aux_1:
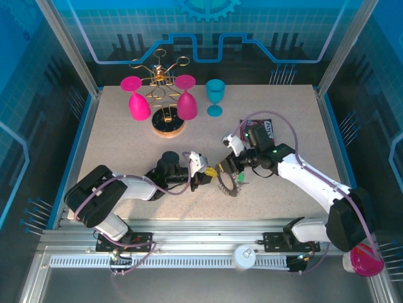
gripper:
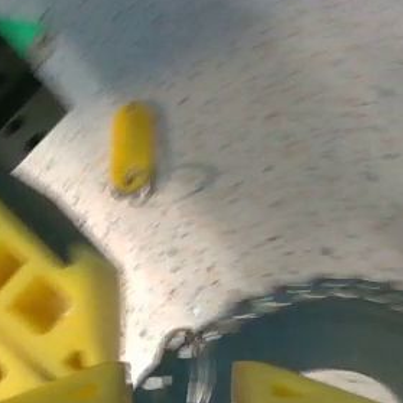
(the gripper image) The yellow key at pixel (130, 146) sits 28.5 cm from the camera.
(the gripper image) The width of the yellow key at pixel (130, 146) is 2.4 cm.
